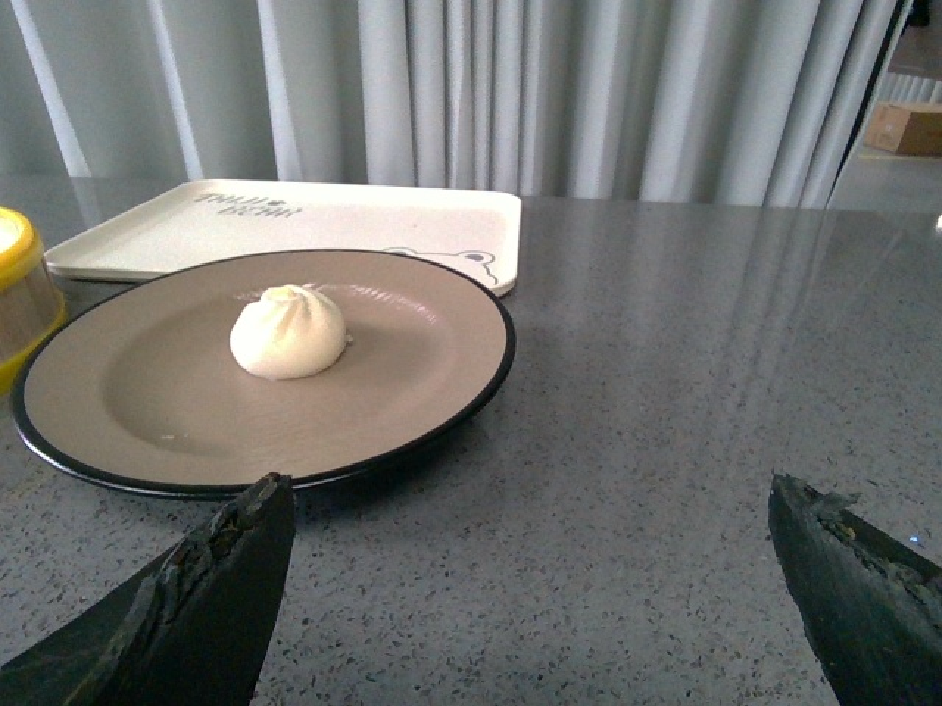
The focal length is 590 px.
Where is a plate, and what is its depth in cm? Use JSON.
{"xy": [136, 400], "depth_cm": 27.4}
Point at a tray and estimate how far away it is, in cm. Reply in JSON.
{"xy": [203, 221], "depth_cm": 59.9}
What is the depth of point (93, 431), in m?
0.229
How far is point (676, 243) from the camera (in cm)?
58.1
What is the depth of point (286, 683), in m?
0.186
